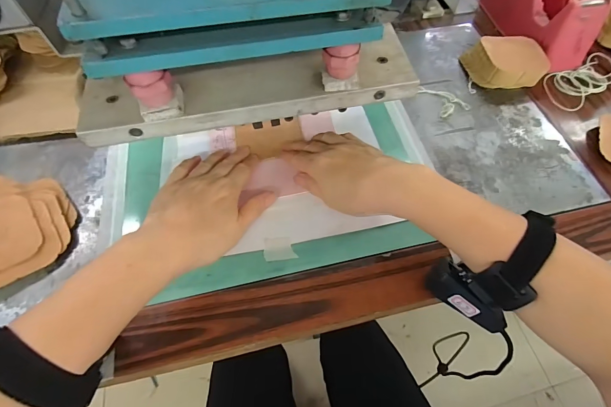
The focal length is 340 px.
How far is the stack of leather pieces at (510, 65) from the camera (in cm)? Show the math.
Edge pixels: (459, 63), (550, 63)
Actual size ≈ 12.7 cm
Apparent size = 550 − 459 = 91 px
Distance from the camera = focal length × actual size ÷ apparent size = 340 × 12.7 ÷ 91 = 47.5 cm
